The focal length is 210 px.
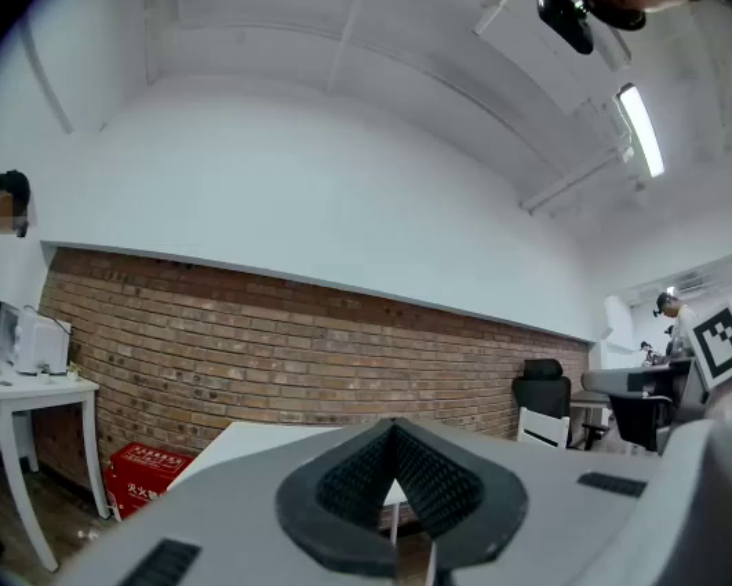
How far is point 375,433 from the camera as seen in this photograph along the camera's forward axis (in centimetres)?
8.7

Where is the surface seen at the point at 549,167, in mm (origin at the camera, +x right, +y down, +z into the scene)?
(1911, -1414, 1572)

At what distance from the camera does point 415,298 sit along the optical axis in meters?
1.060

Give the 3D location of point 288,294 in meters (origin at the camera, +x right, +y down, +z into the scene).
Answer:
(-0.382, 0.004, 1.011)

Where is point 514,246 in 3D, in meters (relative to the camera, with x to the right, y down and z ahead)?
(1.286, -0.436, 1.540)

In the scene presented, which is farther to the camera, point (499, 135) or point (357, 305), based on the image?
point (499, 135)

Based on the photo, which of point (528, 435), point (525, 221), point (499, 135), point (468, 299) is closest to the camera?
point (528, 435)

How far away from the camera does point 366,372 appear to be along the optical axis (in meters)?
1.004

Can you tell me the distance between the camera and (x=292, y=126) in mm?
1150

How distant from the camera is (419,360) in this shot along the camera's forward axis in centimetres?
111.2

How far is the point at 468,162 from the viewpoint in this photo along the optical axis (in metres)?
1.679

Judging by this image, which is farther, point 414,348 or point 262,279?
point 414,348

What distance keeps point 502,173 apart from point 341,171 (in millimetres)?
1839

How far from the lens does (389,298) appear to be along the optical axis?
106.9 cm

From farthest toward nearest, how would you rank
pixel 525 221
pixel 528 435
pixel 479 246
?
pixel 525 221, pixel 479 246, pixel 528 435

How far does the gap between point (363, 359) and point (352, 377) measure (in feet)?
0.349

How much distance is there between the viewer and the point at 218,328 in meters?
0.862

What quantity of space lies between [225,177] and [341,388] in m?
1.228

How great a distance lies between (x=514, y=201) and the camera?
5.894 ft

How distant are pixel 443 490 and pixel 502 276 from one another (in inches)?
64.82

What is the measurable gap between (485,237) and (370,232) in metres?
0.955

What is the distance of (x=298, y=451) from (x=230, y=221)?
3.563 feet

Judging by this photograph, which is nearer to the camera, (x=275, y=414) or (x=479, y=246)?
(x=275, y=414)
